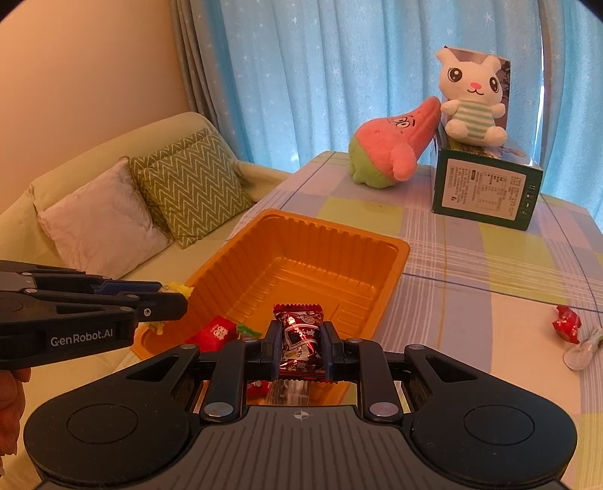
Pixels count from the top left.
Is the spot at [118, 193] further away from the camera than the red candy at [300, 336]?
yes
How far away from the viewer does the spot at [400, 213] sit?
about 49.0 cm
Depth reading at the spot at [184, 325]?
about 30.0 cm
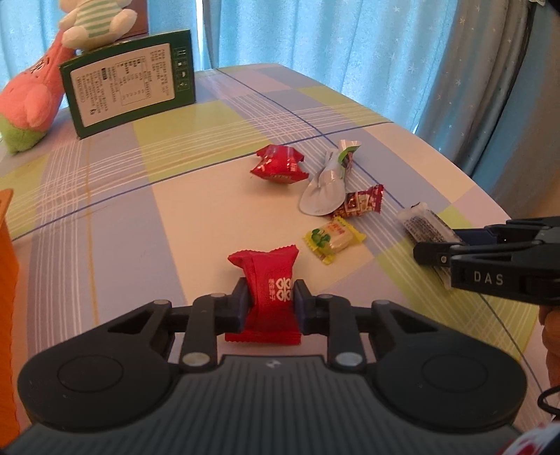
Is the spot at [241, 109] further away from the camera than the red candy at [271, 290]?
yes
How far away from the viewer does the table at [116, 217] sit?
about 21.2 cm
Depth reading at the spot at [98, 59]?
about 25.0 cm
